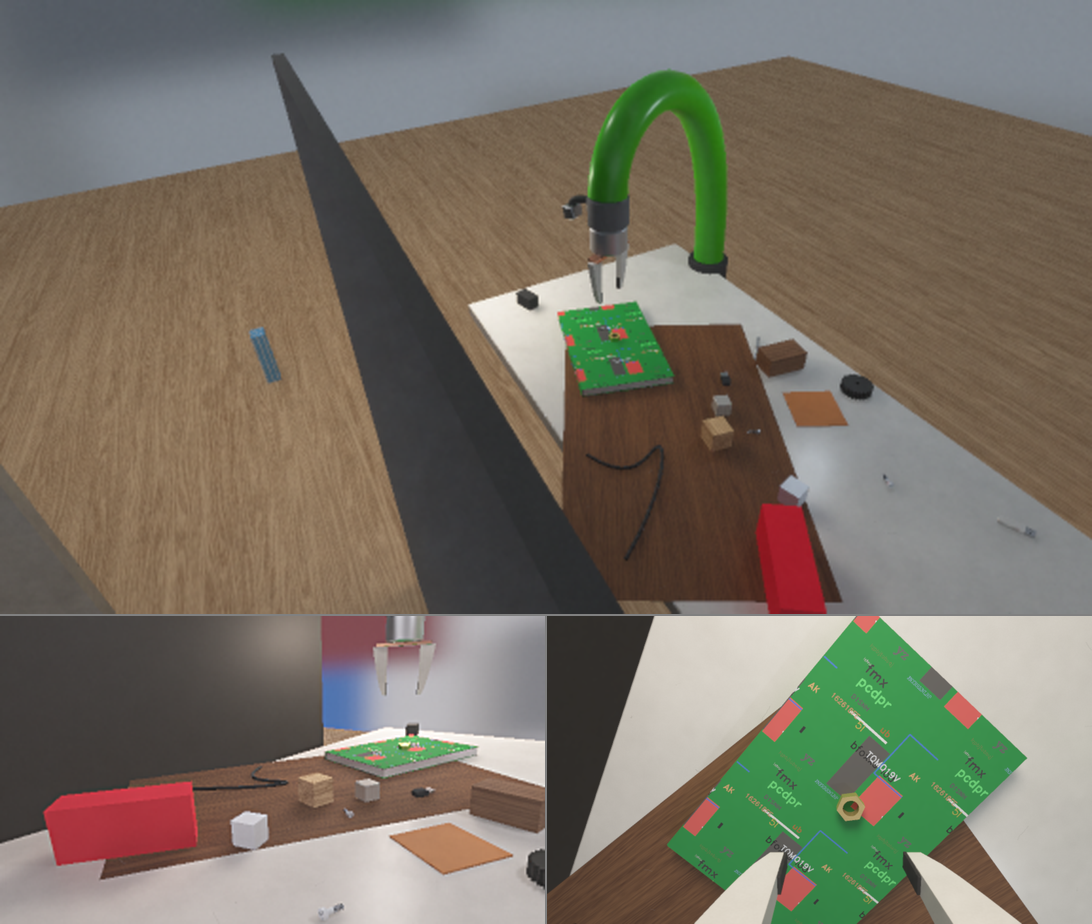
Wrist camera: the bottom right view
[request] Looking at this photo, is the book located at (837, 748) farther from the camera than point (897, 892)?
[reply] Nope
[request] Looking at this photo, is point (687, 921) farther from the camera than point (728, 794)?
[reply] Yep
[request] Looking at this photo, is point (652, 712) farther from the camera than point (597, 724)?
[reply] Nope
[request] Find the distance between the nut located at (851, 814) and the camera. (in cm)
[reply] Approx. 25.2 centimeters
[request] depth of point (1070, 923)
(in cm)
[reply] Approx. 29.2 centimeters
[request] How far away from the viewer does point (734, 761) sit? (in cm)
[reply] Approx. 27.0 centimeters
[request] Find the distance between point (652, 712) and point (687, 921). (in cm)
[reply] Approx. 19.7 centimeters
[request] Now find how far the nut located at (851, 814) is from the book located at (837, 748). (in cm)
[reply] Approx. 5.4 centimeters
